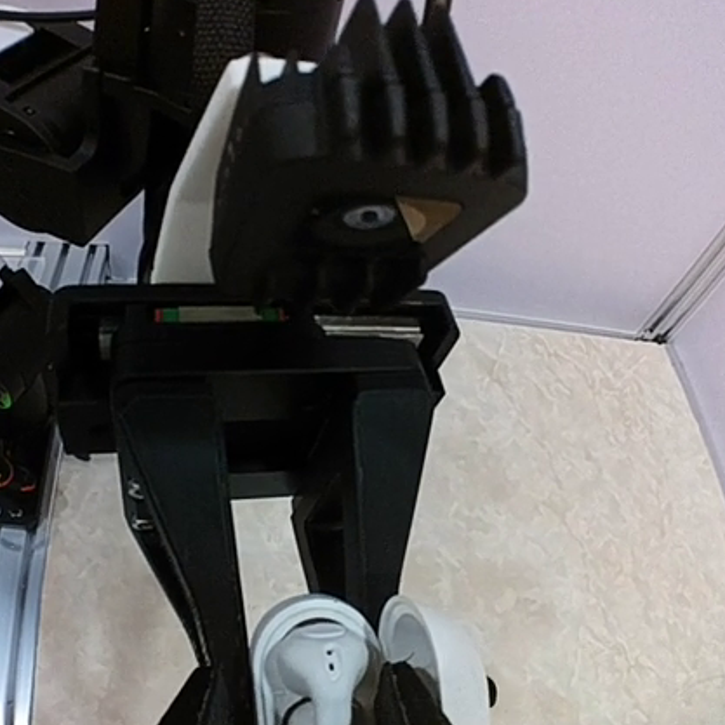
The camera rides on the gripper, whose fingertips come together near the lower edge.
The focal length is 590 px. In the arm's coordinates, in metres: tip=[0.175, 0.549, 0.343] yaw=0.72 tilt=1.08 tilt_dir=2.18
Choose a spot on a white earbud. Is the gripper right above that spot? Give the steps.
White earbud: pixel (320, 661)
Where the gripper would land: (301, 691)
Offset right in the picture ~ 0.003 m
Offset up in the picture ~ 0.004 m
Picture right, in the arm's axes = (cos(yaw), sin(yaw)) = (cos(0.72), sin(0.72)) = (0.752, 0.659)
Picture up, in the arm's axes = (-sin(yaw), cos(yaw)) = (-0.659, 0.752)
Move = offset right * picture right + offset up * picture up = 0.003 * (0.752, 0.659) + 0.004 * (-0.659, 0.752) = (0.000, 0.005) m
Goal = tip + move = (0.175, 0.549) + (0.000, 0.005) = (0.175, 0.554) m
Distance to move = sqrt(0.000**2 + 0.005**2) = 0.005 m
Lined up (within 0.02 m)? 0.005 < 0.02, so yes
